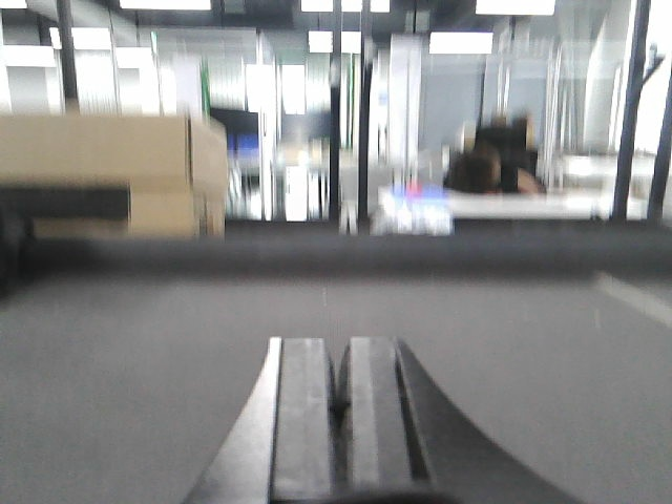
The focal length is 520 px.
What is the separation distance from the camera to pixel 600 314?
726 mm

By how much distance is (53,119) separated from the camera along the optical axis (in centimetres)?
90.2

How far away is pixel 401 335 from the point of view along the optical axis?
2.132ft

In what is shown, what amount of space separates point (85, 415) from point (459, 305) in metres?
0.506

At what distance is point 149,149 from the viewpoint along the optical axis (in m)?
0.906

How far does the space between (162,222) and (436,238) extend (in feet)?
1.583

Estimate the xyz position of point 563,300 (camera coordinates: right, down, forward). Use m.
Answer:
(0.342, 0.098, 0.786)

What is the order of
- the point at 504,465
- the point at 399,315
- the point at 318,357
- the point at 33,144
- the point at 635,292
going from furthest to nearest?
the point at 33,144 → the point at 635,292 → the point at 399,315 → the point at 318,357 → the point at 504,465

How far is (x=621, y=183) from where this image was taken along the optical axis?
56.70 inches

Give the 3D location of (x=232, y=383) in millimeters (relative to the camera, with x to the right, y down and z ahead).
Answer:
(-104, 151, 530)

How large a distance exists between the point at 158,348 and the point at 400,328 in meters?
0.301

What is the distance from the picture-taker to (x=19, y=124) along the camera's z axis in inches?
35.58

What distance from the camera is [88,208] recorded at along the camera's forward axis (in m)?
0.918

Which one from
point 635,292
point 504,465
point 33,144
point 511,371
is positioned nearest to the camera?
point 504,465

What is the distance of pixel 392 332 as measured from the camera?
2.173 feet

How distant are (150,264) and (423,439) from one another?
2.959 ft

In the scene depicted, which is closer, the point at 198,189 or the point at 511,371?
the point at 511,371

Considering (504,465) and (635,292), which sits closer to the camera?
(504,465)

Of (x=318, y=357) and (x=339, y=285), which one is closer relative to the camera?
(x=318, y=357)

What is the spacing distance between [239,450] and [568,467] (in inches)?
15.62

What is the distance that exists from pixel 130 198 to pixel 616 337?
30.64 inches

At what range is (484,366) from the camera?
1.852 ft

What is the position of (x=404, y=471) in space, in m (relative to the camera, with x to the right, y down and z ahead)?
(0.010, 0.033, 0.073)
